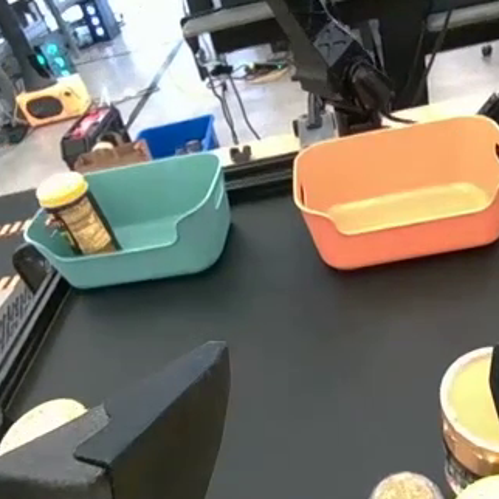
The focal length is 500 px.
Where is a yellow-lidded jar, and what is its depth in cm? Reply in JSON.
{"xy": [67, 200], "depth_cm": 51.5}
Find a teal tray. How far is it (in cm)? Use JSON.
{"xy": [160, 196], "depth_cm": 62.0}
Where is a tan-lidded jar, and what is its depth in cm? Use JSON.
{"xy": [473, 431], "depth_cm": 21.9}
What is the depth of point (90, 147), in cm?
236.1
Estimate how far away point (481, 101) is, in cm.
74.7
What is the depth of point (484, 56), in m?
2.95
